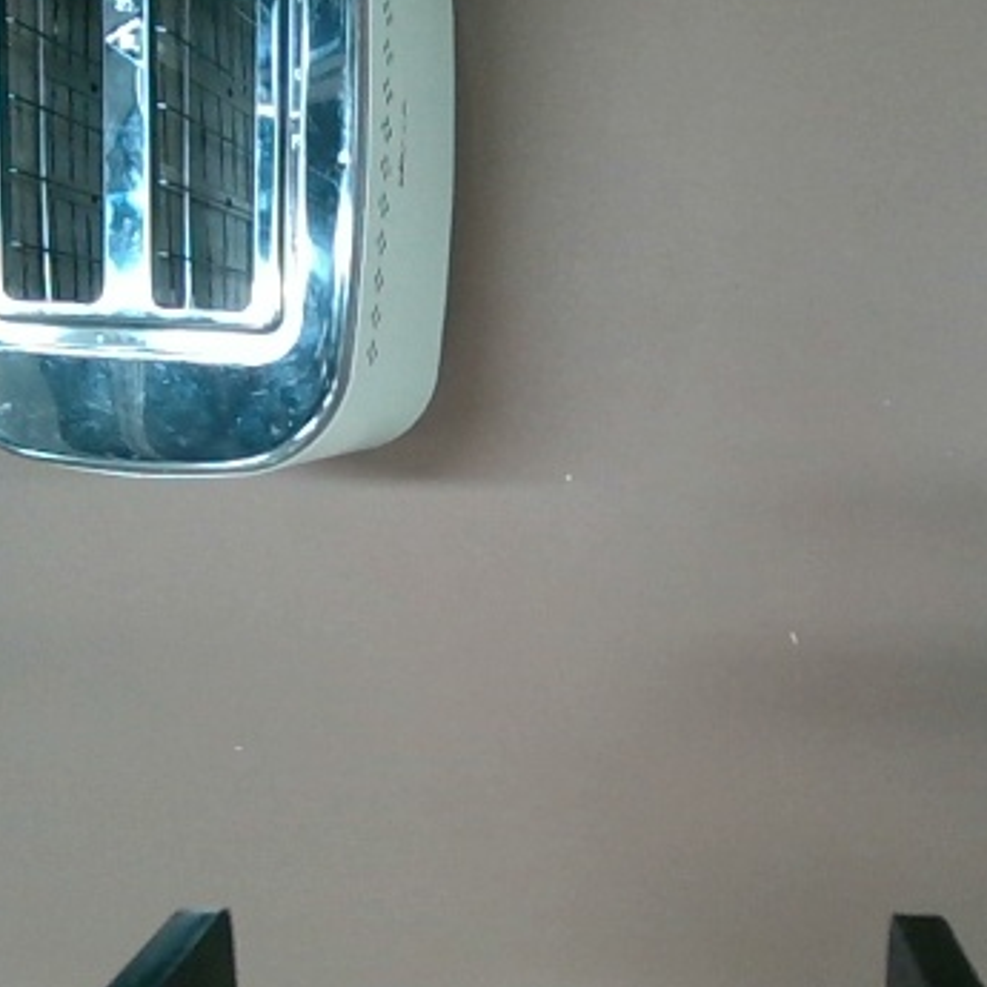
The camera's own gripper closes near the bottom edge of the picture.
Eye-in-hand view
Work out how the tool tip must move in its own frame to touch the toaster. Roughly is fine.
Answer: 149 mm to the left, 218 mm up and 247 mm forward
